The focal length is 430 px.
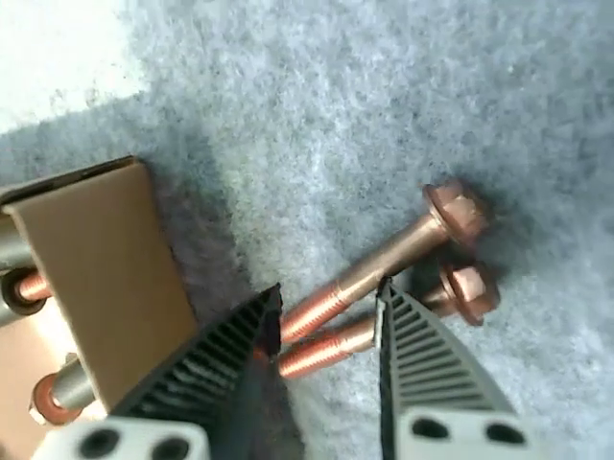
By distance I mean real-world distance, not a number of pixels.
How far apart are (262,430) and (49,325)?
0.307ft

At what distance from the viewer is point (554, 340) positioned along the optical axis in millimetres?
128

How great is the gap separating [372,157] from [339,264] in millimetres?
35

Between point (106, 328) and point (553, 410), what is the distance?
0.14 metres

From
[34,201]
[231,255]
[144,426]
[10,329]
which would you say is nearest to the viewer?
[144,426]

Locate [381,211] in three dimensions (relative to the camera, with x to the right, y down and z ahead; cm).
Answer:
(2.2, -0.5, 12.7)

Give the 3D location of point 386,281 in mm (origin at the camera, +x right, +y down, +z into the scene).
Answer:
(23, 15, 123)

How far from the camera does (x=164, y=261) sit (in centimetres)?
14.3

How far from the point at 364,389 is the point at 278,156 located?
0.08 meters

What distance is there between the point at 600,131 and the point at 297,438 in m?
0.14

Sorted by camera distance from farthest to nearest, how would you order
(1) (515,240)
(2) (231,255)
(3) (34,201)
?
(2) (231,255) → (1) (515,240) → (3) (34,201)

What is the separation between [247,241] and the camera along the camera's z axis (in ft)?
0.46

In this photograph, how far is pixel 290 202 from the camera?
0.436 feet

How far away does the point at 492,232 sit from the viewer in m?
0.12

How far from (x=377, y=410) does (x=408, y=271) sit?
5.5 centimetres

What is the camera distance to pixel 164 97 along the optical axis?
13.1cm

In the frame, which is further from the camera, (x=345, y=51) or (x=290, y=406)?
(x=290, y=406)

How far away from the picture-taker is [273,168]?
0.13 m

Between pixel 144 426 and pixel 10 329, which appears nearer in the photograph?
pixel 144 426

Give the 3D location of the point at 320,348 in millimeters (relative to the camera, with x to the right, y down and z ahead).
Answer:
(5, 38, 139)

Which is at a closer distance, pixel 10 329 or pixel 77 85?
pixel 77 85

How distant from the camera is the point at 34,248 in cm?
9.7

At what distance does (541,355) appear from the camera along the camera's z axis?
130mm
